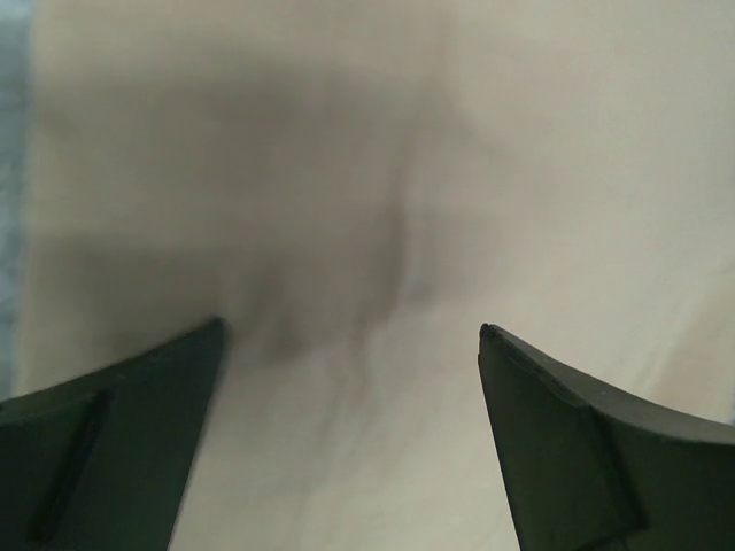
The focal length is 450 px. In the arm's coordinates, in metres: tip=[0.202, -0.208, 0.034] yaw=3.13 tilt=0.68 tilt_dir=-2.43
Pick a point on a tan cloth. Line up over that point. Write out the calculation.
Tan cloth: at (363, 180)
Where the gripper would land: (314, 299)
Gap right in the image ≈ 0.021 m
Gap up in the image ≈ 0.042 m
Image right, in the arm's axes = (cos(yaw), sin(yaw)) = (cos(3.13), sin(3.13)) = (-1.000, 0.012)
Image up, in the arm's axes = (-sin(yaw), cos(yaw)) = (-0.012, -1.000)
Move = gap right · image right + gap up · image up = 0.021 · (-1.000, 0.012) + 0.042 · (-0.012, -1.000) = (-0.022, -0.042) m
Target = tip + move = (0.202, -0.208) + (-0.022, -0.042) = (0.180, -0.250) m
Distance to move = √((-0.022)² + (-0.042)²) = 0.047 m
Lined up before the move (within 0.02 m)? 0.047 ≥ 0.02, so no
